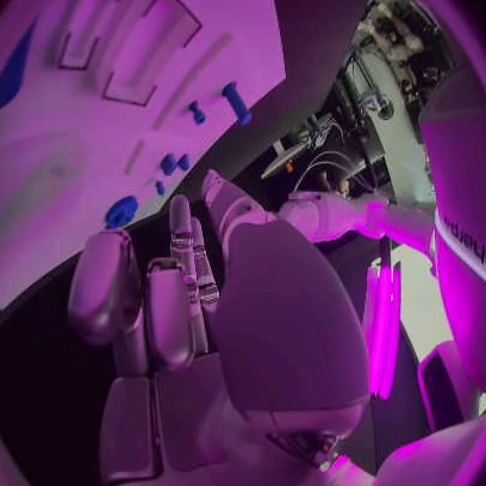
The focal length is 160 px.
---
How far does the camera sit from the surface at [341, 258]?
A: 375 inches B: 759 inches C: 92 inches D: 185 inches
C

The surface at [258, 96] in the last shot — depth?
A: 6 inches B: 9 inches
B

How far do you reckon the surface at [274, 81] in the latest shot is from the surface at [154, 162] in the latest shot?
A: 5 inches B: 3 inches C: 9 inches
C

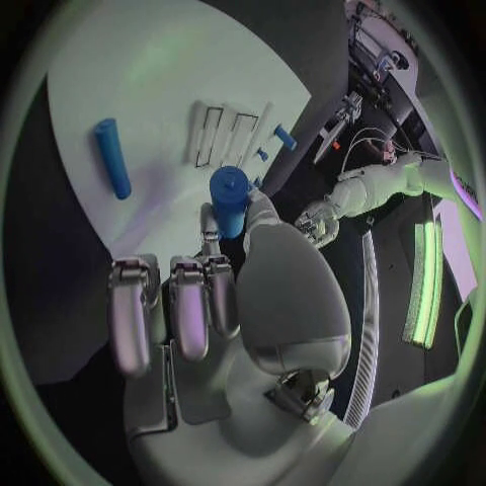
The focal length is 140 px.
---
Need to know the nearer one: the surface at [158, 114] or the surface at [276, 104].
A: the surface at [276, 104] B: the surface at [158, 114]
B

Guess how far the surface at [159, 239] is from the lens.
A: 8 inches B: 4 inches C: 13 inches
A

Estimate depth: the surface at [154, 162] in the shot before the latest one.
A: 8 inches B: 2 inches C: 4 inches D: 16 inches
A

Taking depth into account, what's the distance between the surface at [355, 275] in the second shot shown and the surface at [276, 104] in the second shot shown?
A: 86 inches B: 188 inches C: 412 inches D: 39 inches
A

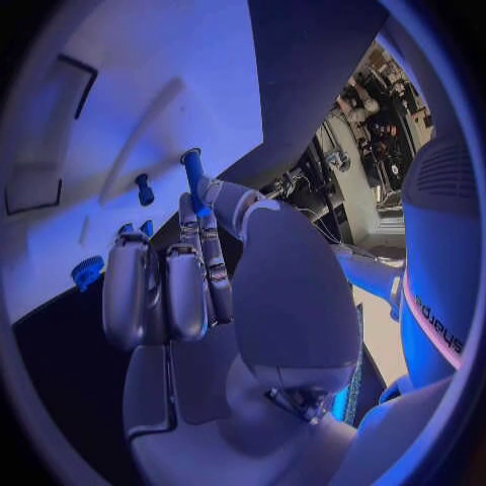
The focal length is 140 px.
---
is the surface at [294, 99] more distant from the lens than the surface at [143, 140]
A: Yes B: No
A

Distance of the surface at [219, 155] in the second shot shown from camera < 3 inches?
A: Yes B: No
B

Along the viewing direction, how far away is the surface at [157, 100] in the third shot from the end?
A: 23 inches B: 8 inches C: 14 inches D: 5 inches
D

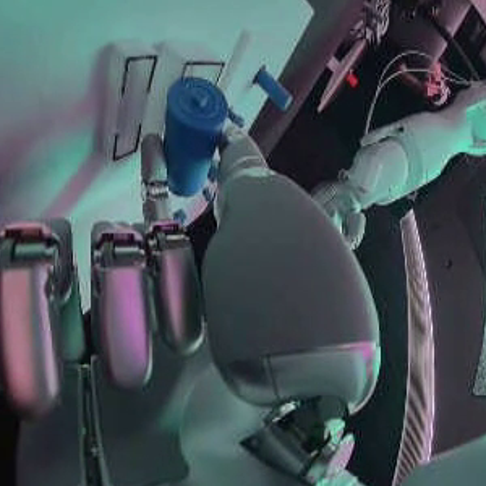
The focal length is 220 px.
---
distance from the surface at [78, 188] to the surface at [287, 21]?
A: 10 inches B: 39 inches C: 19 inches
A

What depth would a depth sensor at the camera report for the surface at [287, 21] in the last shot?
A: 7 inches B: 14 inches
A

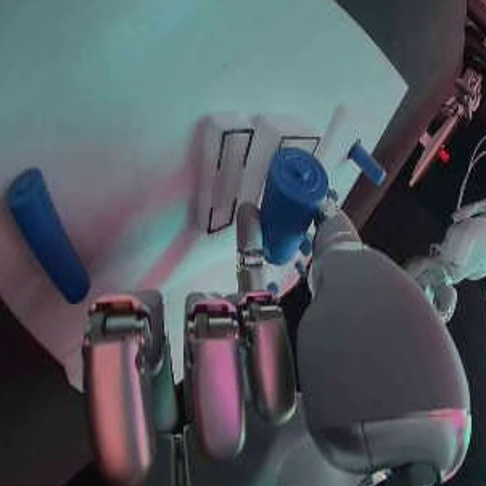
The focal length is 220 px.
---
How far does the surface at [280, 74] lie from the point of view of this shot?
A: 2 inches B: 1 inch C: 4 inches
C

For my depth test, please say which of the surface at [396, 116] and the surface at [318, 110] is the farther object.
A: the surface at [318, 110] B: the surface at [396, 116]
B

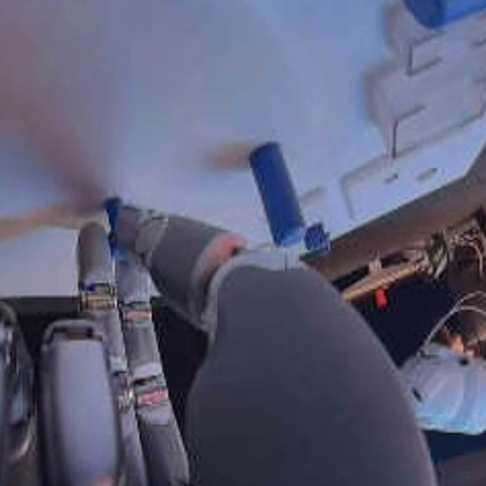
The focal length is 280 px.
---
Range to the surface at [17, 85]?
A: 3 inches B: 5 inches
A

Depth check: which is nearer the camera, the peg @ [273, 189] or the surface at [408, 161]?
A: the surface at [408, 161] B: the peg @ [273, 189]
B

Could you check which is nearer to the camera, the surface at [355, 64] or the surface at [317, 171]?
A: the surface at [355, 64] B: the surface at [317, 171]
A

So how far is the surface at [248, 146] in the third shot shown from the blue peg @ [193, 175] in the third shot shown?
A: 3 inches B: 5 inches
B

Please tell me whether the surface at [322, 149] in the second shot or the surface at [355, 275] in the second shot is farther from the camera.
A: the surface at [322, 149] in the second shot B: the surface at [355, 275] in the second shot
B

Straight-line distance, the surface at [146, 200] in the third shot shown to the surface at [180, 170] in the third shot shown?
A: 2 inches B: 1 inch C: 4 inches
A

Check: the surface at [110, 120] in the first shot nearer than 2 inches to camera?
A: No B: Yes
A

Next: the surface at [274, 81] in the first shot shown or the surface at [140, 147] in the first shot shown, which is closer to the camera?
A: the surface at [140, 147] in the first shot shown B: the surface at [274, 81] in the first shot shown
A

